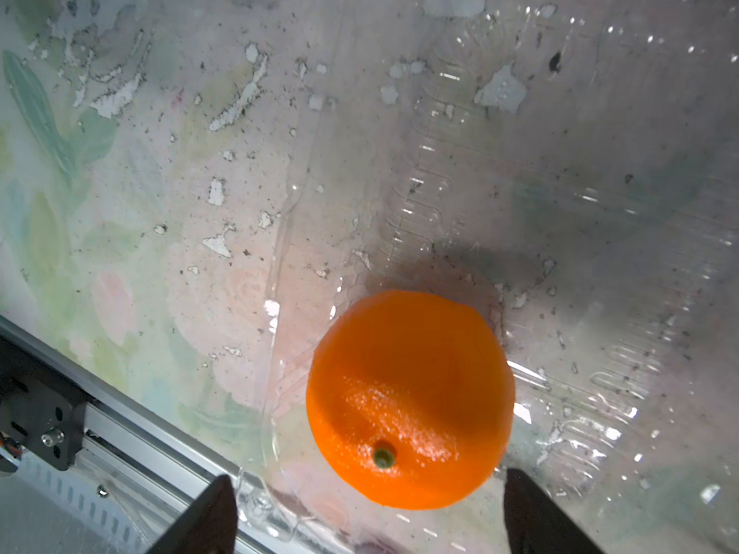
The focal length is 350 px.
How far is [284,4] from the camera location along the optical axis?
143mm

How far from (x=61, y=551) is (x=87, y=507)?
6.2cm

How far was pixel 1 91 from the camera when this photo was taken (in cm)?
19.0

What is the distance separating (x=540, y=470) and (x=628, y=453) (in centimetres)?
3.6

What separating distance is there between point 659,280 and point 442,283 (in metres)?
0.08

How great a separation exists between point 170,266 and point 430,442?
160 mm

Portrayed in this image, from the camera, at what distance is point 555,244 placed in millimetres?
140

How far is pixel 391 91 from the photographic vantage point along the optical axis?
5.55 inches

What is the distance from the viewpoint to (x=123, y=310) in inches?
8.17

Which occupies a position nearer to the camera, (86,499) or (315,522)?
(315,522)

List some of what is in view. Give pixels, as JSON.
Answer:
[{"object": "open clear plastic clamshell box", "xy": [617, 203]}]

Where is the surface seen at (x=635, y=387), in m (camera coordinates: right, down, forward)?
(0.106, 0.041, 0.145)

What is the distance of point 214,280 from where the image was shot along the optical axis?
18.5cm

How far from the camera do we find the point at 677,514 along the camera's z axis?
6.04 inches

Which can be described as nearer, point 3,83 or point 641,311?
point 641,311

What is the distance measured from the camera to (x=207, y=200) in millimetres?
174

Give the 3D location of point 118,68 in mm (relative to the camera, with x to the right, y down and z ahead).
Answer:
(-121, -94, 169)

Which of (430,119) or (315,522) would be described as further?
(315,522)
